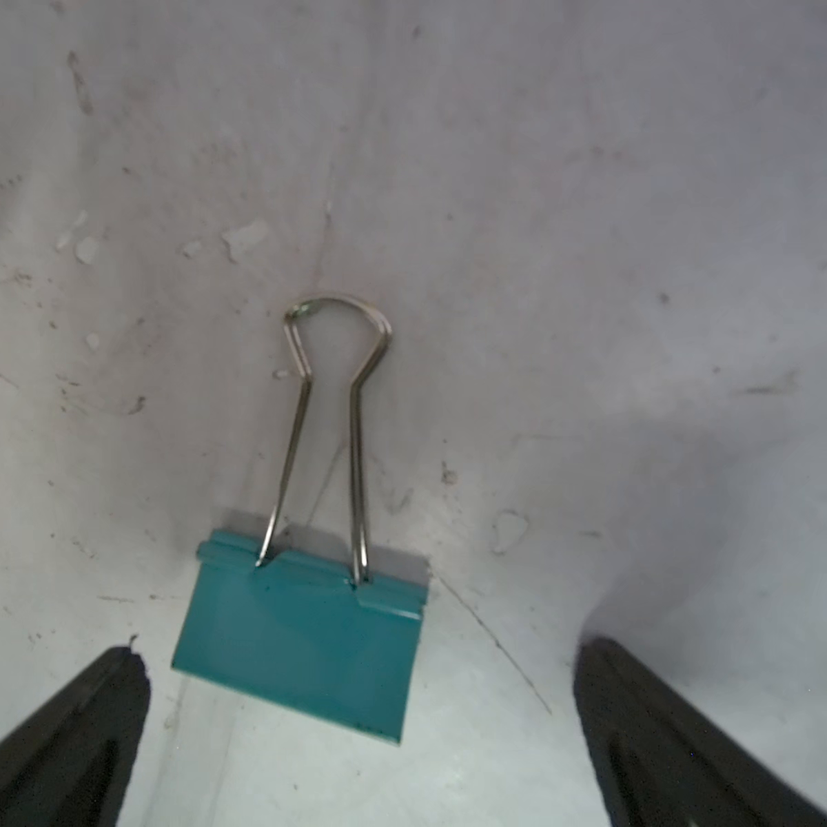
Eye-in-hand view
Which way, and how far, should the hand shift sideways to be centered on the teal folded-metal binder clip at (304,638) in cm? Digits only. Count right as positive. -1.1
